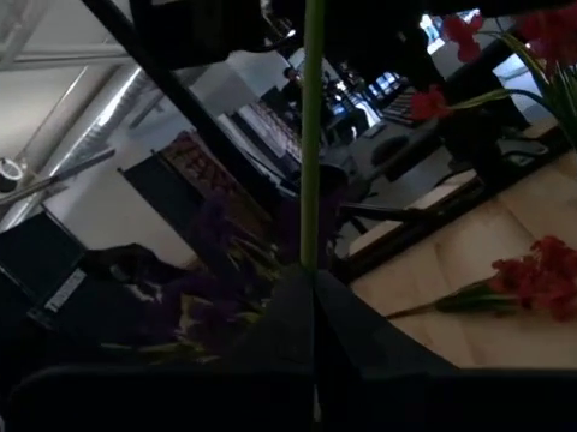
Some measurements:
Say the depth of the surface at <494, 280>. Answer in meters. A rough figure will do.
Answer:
0.50 meters.
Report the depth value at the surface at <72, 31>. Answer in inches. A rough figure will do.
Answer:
134 inches from the camera.
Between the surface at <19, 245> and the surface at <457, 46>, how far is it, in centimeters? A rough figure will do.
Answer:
About 253 centimeters apart.
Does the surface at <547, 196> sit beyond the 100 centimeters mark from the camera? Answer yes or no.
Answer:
no
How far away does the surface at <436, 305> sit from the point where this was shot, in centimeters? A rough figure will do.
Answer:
58 centimeters or so.
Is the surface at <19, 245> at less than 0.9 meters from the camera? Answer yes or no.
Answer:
no
